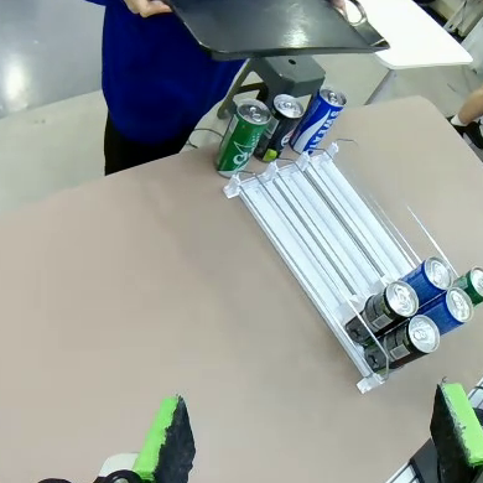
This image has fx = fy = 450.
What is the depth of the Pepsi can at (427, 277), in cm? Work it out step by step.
Physical size ≈ 5.0 cm
Opposite edges: (419, 265), (439, 295)
Size in pixels = √((439 − 419)² + (295 − 265)²) = 36 px
Depth = focal length × physical size / size in pixels = 450 × 5.0 / 36 = 62.5 cm
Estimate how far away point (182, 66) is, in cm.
71.4
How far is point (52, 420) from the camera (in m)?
0.46
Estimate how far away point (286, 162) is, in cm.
76.6
